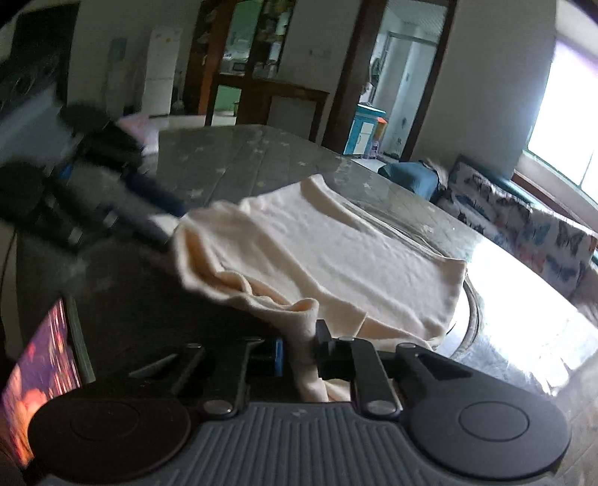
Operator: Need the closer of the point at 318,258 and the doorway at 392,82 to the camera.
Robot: the point at 318,258
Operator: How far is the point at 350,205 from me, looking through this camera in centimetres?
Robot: approximately 41.0cm
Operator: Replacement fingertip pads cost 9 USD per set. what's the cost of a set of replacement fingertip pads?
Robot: A set of replacement fingertip pads costs 9 USD.
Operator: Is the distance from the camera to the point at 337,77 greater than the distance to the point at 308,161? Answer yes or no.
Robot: yes
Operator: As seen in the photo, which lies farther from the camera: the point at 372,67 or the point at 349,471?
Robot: the point at 372,67
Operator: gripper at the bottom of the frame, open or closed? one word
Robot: closed
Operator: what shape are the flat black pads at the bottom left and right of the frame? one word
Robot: round
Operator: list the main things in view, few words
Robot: beige cloth, table, black grippers, sofa, window, doorways
